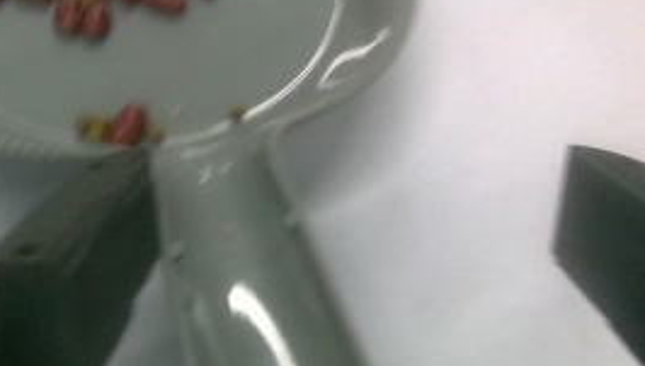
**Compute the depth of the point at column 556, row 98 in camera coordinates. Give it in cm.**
Estimated at 19.0 cm.

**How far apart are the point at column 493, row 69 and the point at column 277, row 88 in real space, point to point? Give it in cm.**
8.1 cm

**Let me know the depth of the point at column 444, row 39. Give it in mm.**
About 195 mm.

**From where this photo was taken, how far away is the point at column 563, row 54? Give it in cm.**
It's about 20.4 cm away.

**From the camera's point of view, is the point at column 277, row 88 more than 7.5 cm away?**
Yes

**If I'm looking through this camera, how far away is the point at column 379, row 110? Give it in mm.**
171 mm or so.

